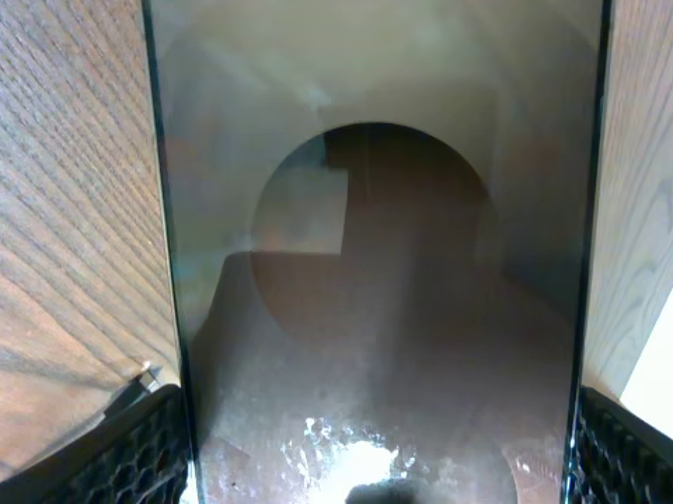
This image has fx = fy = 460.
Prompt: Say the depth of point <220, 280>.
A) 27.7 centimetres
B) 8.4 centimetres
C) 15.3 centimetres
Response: B) 8.4 centimetres

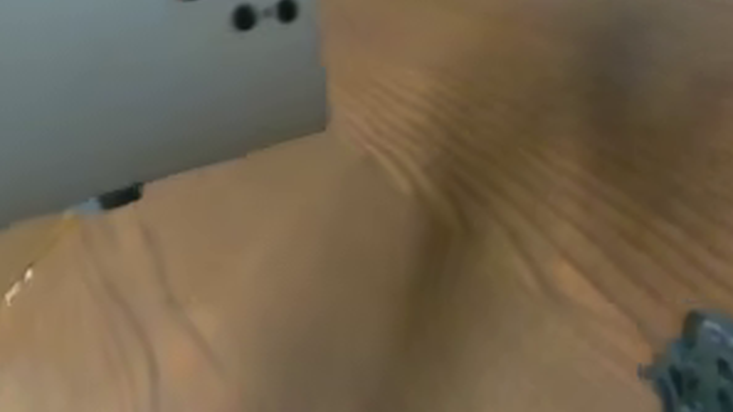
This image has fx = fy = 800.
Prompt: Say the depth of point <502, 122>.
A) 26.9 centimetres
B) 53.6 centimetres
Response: B) 53.6 centimetres

